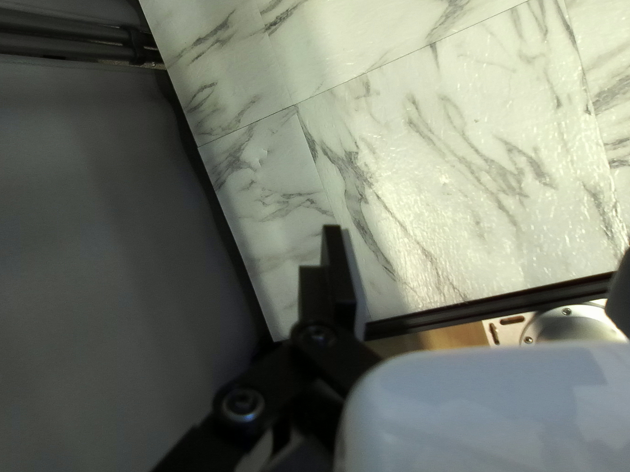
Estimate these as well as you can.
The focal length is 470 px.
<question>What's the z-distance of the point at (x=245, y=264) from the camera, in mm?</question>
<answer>693 mm</answer>
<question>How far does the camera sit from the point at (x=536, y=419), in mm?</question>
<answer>68 mm</answer>
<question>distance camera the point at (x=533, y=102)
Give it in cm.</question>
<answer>53.2 cm</answer>
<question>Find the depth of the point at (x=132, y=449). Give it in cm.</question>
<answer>46.3 cm</answer>
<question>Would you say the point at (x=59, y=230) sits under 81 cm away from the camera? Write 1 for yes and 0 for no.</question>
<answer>1</answer>
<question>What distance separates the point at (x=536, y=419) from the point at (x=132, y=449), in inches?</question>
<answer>19.2 in</answer>
